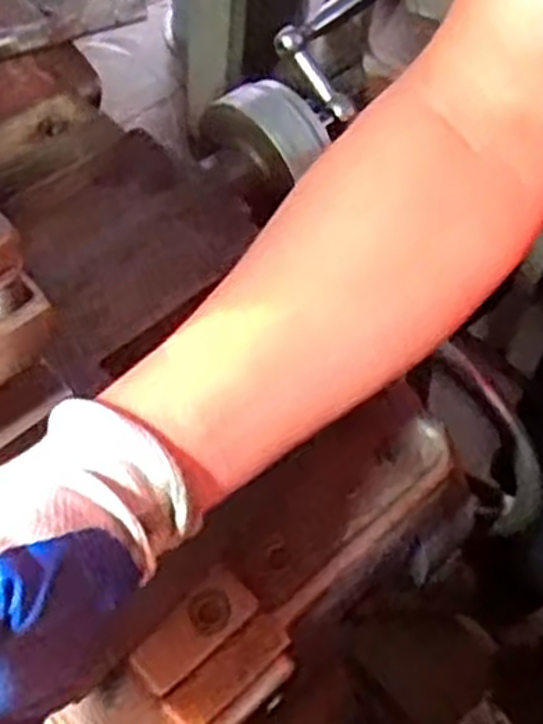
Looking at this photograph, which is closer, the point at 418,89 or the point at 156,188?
the point at 418,89

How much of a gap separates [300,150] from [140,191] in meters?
0.10

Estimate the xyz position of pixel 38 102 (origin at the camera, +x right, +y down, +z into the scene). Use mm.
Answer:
(-161, -178, 652)

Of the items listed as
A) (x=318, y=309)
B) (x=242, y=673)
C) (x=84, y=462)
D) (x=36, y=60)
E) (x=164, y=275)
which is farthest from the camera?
(x=36, y=60)

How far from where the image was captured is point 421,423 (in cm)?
53.3

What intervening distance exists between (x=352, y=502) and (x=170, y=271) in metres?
0.16

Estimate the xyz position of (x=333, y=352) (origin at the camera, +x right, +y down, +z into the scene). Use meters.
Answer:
(0.023, -0.004, 0.365)

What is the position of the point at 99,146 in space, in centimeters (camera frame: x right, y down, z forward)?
(-10.8, -13.5, 59.6)

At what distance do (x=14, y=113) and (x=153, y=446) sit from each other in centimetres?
40.0

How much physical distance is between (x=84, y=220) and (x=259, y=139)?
0.12m

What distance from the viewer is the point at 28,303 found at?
1.077ft

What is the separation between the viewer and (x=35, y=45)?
65.3 cm

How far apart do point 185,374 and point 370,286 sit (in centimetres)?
7.8

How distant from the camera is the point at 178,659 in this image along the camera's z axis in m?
0.46

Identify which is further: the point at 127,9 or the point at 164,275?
the point at 127,9

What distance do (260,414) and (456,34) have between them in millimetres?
172

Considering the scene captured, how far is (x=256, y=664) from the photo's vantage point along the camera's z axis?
46.4cm

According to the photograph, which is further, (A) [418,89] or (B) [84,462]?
(A) [418,89]

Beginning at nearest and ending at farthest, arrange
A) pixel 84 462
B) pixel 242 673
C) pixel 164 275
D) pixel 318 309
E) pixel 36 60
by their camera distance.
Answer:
pixel 84 462 < pixel 318 309 < pixel 242 673 < pixel 164 275 < pixel 36 60

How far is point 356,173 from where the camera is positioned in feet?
1.26

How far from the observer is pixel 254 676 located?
0.46m

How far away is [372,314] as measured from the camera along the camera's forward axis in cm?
36.9

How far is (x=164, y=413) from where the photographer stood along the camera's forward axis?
334mm
